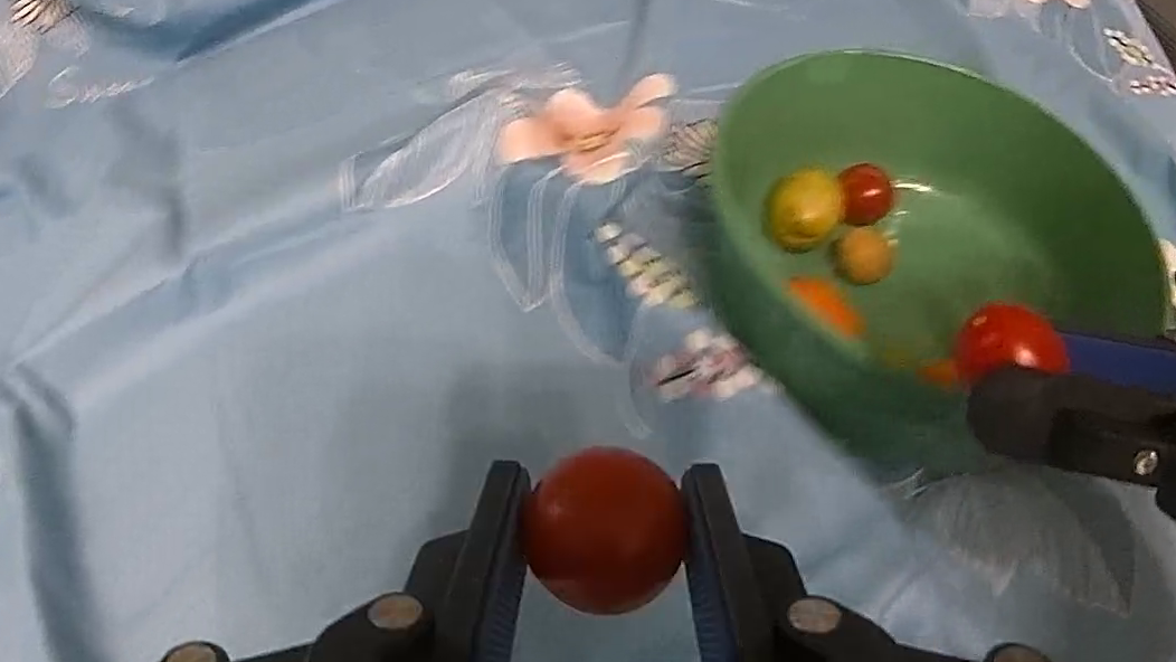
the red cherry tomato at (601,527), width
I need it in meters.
0.027 meters.
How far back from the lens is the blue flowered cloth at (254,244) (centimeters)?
28.3 centimeters.
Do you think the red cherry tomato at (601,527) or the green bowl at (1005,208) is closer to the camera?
The red cherry tomato.
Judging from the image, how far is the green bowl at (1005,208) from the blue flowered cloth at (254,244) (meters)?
0.372 meters.
